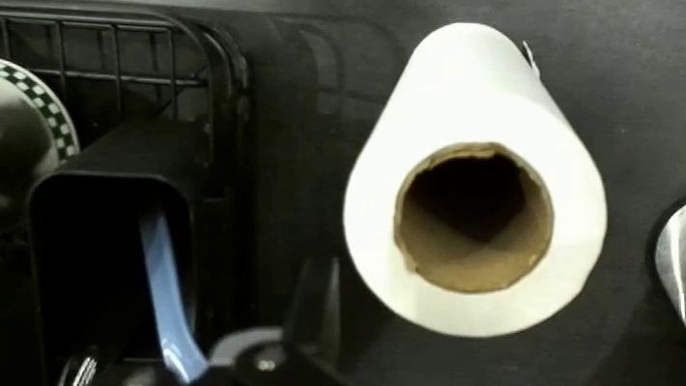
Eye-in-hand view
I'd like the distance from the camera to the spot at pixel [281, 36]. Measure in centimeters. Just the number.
37.8

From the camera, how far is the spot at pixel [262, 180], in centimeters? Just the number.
40.4

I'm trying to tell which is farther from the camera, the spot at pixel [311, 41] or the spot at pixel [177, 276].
spot at pixel [311, 41]

